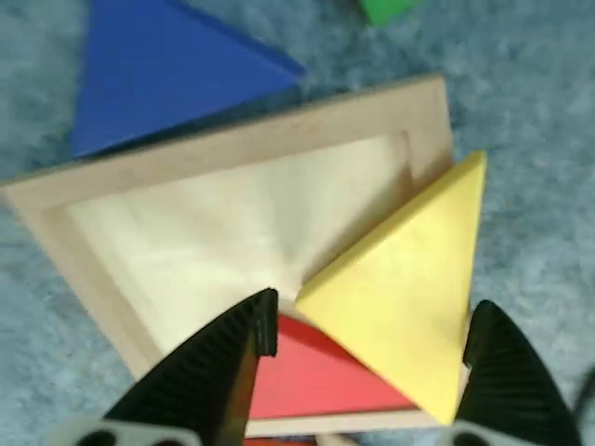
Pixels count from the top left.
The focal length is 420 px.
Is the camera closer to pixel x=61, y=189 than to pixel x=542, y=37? nope
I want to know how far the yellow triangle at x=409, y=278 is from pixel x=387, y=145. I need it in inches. 1.3
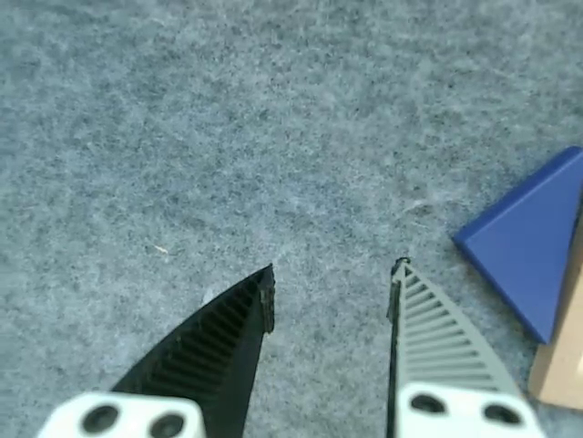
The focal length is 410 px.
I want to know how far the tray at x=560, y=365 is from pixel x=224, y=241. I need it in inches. 4.7
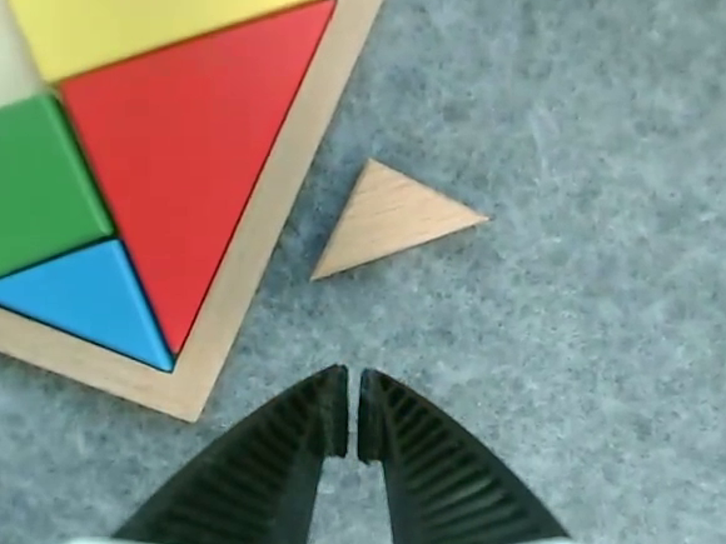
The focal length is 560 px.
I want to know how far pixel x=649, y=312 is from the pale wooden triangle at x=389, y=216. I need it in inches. 3.1
